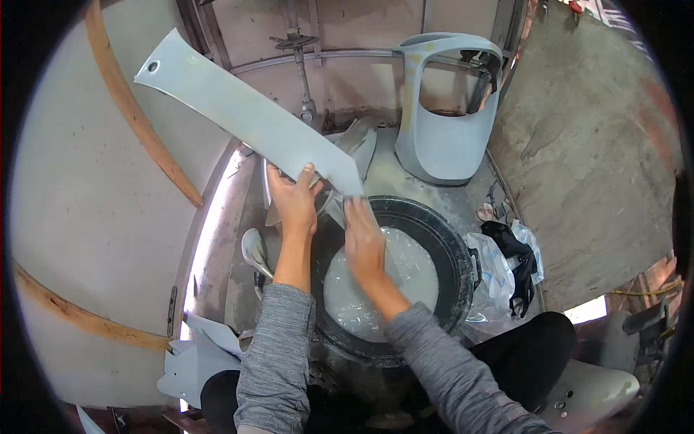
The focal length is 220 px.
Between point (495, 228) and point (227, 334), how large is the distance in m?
1.048

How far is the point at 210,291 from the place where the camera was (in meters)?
0.733

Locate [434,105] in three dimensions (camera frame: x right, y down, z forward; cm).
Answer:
(49.0, -69.8, 111.3)

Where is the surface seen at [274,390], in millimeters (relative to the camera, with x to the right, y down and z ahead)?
(-97, 209, 209)

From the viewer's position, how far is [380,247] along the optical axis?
0.368 metres

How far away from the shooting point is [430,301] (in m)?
0.612

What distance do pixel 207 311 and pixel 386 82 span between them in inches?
51.67

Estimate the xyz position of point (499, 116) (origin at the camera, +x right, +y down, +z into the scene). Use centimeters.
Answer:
(74.6, -53.8, 83.7)

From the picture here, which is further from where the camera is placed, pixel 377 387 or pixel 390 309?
pixel 377 387

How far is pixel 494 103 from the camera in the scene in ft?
2.071

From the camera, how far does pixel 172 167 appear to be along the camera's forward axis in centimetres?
62.9

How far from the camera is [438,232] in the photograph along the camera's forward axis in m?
0.632

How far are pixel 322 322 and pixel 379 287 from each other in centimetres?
25.0

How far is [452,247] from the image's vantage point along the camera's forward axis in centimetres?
58.4

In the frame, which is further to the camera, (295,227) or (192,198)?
(192,198)

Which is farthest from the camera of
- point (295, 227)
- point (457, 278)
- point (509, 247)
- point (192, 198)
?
point (192, 198)

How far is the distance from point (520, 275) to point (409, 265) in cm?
42.9

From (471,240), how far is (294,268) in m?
0.707

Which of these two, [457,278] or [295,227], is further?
[457,278]

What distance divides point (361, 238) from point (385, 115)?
98.1 centimetres

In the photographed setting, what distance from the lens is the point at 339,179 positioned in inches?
15.41

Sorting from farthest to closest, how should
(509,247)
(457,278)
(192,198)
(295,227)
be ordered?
(192,198), (509,247), (457,278), (295,227)

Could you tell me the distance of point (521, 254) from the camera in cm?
61.1
